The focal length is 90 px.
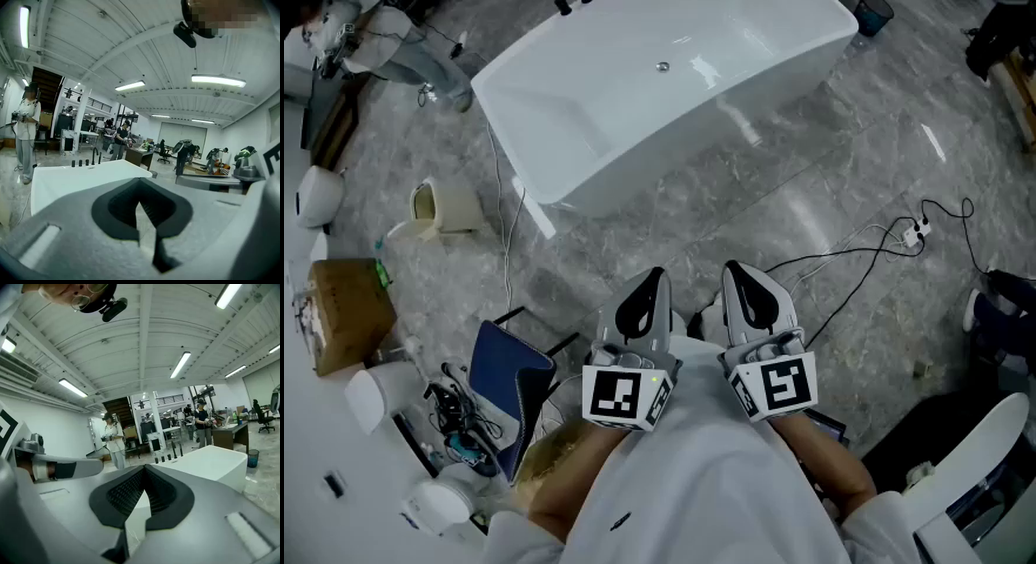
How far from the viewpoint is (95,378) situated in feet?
7.651

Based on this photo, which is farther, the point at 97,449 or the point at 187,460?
the point at 97,449

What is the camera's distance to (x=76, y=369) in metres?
1.617

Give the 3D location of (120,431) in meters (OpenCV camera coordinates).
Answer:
(-0.444, 0.182, 1.949)

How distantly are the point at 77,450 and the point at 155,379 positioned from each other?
14.812 feet

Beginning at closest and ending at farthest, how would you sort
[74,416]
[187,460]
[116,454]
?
[187,460], [116,454], [74,416]

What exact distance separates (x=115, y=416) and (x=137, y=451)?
186.5 cm

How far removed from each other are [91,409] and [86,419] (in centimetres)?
76.5

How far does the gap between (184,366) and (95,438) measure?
223.61 inches

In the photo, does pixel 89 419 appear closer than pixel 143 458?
No

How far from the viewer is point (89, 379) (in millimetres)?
2258

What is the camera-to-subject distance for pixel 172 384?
3.733 metres

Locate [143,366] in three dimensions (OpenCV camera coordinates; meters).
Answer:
(0.093, -1.576, 2.122)

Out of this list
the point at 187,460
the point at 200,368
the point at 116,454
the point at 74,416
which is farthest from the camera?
the point at 74,416

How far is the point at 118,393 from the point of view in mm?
3564

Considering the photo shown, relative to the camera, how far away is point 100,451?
4.588m

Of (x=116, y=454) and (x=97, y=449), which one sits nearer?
(x=116, y=454)

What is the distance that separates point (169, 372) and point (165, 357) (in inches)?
36.41

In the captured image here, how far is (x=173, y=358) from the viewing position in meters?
2.067

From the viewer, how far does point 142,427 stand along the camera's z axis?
12.725ft

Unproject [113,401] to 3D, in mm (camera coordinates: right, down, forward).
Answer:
(-1343, -1134, 4153)

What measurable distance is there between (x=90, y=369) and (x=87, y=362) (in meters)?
0.279

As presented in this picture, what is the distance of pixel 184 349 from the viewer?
5.469 feet
